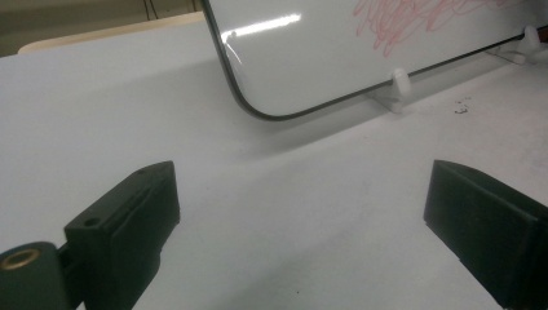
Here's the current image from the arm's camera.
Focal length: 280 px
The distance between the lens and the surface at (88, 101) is 25 cm.
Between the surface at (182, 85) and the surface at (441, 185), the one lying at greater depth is the surface at (182, 85).
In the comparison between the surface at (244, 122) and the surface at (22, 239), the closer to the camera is the surface at (22, 239).
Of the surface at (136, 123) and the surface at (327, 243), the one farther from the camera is the surface at (136, 123).
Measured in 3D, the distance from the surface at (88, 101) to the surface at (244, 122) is 15 cm.
